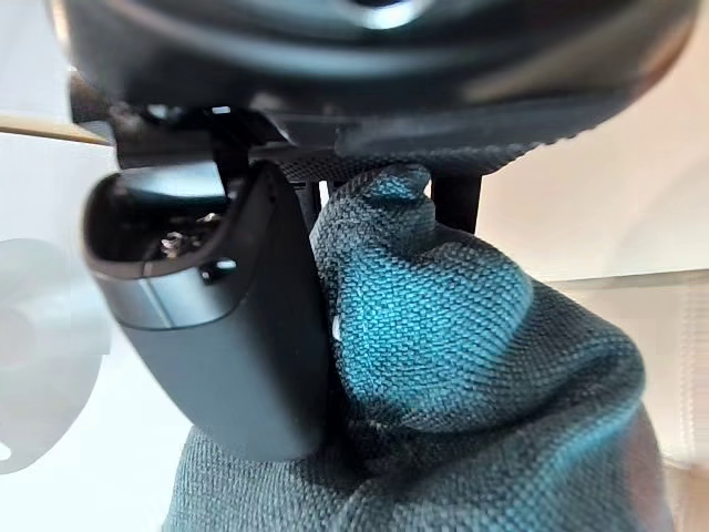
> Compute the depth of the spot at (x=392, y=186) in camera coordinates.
Approximately 0.069 m.
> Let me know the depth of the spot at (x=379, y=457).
Depth: 0.071 m.
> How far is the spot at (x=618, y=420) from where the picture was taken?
0.064 m, roughly.
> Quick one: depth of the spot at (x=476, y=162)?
0.074 m from the camera.
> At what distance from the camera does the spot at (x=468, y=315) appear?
About 0.062 m.
